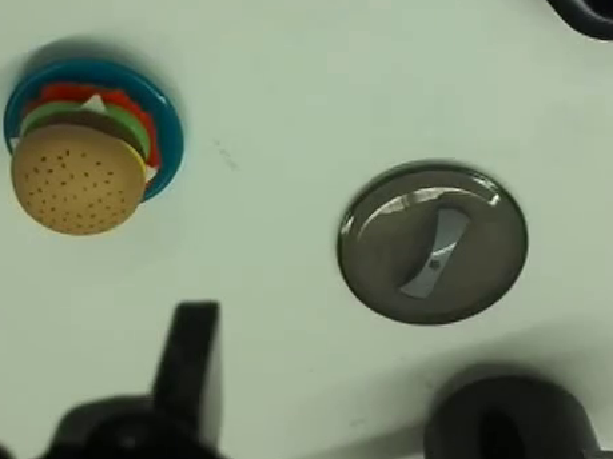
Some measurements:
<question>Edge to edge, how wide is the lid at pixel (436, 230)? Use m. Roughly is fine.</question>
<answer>0.11 m</answer>
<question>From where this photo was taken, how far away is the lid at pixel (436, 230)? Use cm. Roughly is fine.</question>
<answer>58 cm</answer>
